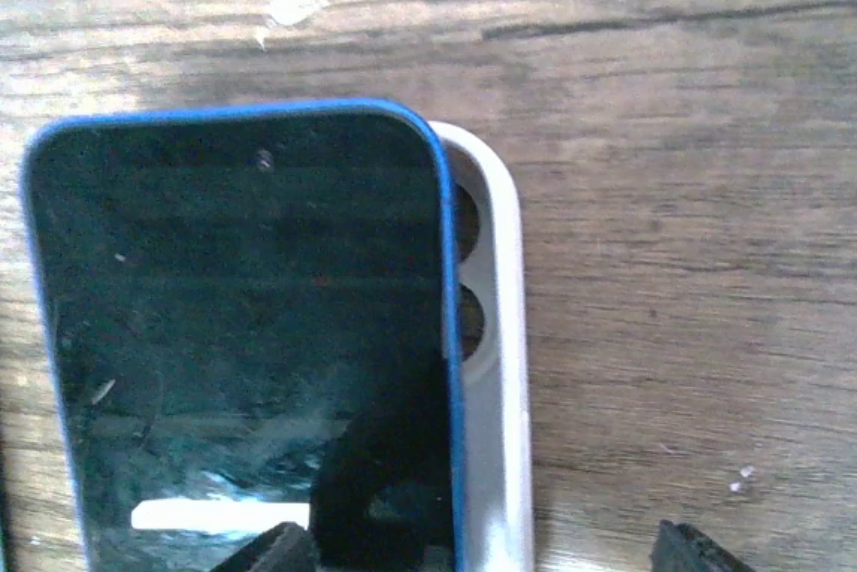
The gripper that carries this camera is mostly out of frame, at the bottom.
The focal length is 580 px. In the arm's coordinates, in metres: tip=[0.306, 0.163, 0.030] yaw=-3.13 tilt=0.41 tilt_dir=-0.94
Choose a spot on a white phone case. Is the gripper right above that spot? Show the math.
White phone case: at (499, 550)
Where the gripper would land: (503, 523)
Offset right in the picture ~ -0.001 m
Offset up in the picture ~ -0.005 m
Picture right, in the arm's axes = (cos(yaw), sin(yaw)) = (cos(-3.13), sin(-3.13)) = (-1.000, -0.012)
Picture up, in the arm's axes = (-sin(yaw), cos(yaw)) = (0.012, -1.000)
Move = offset right * picture right + offset up * picture up = -0.001 * (-1.000, -0.012) + (-0.005) * (0.012, -1.000) = (0.001, 0.005) m
New position = tip + move = (0.306, 0.163) + (0.001, 0.005) = (0.307, 0.168) m
Length of the move = sqrt(0.001**2 + 0.005**2) = 0.005 m
Lined up (within 0.02 m)? 0.005 < 0.02, so yes
